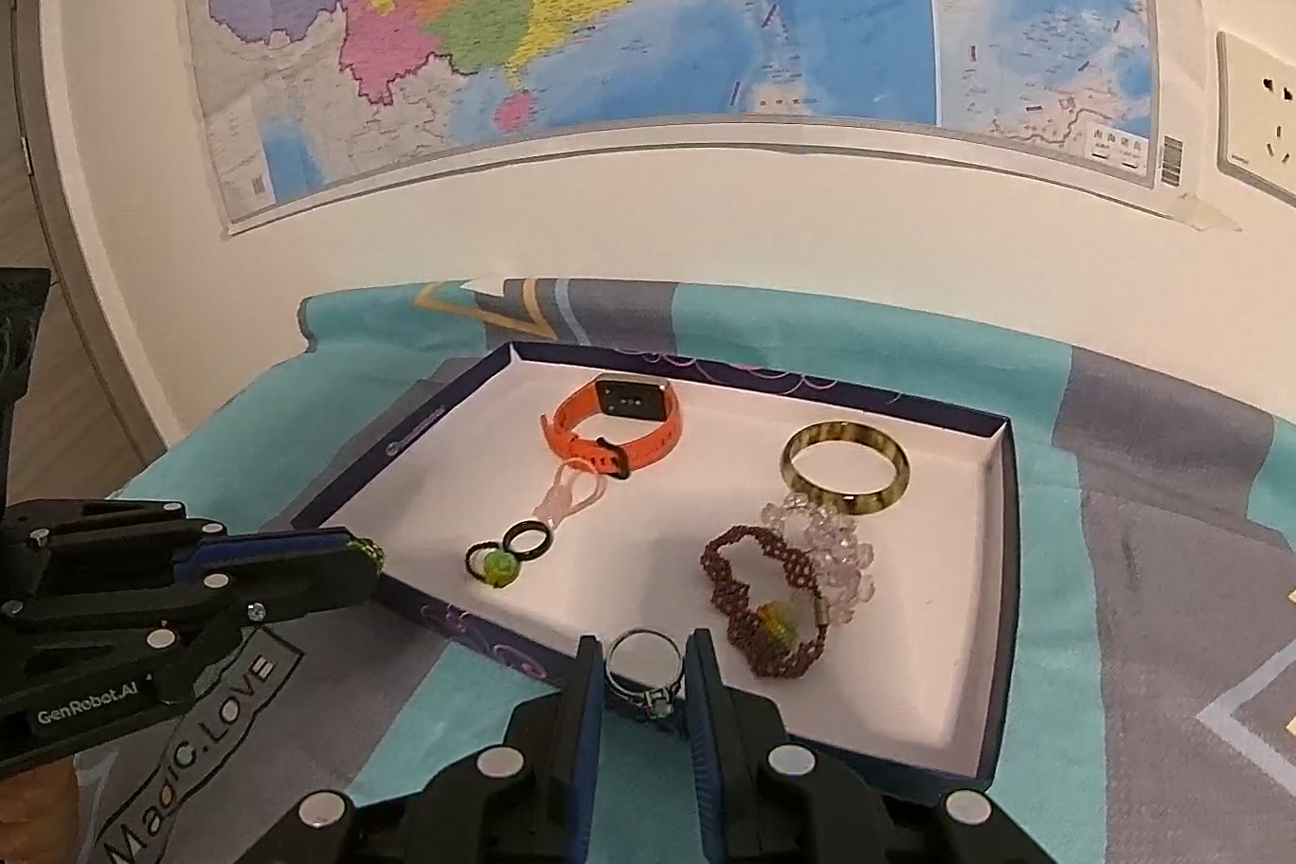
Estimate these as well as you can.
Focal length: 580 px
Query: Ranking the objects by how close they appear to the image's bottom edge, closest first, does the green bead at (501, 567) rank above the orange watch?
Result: yes
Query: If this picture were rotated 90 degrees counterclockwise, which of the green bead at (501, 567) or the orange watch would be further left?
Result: the orange watch
